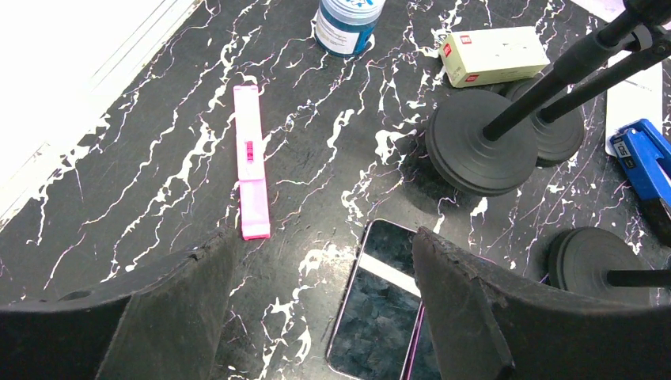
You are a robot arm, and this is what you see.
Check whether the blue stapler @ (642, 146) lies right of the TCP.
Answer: yep
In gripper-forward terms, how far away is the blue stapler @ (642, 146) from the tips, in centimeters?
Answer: 21.1 cm
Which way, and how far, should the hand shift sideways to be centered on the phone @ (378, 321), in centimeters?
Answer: right 4.8 cm
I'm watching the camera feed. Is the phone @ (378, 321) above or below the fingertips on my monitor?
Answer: below
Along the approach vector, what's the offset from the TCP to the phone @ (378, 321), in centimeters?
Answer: 3.0 cm
